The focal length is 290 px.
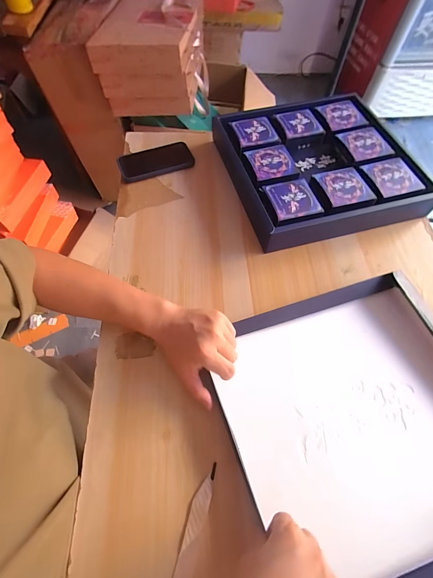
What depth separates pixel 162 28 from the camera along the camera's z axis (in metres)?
1.049

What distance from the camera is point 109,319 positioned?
420mm

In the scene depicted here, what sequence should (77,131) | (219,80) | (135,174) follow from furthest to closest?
1. (219,80)
2. (77,131)
3. (135,174)

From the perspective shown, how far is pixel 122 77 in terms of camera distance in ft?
3.404

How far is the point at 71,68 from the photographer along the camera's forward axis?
3.400 feet

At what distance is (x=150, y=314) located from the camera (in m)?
0.408

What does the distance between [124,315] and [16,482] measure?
0.723 feet

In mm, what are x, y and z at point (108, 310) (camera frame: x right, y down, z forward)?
(-158, 32, 413)

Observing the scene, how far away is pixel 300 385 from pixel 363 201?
35.2 cm

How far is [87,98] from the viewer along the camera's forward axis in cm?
113.5

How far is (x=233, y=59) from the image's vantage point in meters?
2.053

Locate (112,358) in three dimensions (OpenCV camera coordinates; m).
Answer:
(-0.157, 0.104, 0.422)

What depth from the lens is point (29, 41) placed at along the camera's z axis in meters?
0.984

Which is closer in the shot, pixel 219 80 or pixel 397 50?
pixel 219 80

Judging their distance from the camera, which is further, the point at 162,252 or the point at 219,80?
the point at 219,80

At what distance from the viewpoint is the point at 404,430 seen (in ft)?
1.294

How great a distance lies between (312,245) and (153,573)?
529 mm

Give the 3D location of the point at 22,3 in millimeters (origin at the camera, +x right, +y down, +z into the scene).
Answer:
(-651, -951, 982)

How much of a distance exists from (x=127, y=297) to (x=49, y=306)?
125 millimetres

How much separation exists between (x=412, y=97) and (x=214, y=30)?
150.3 centimetres

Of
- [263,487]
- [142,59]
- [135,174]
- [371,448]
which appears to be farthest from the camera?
[142,59]

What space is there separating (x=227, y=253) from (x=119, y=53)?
88.2 cm
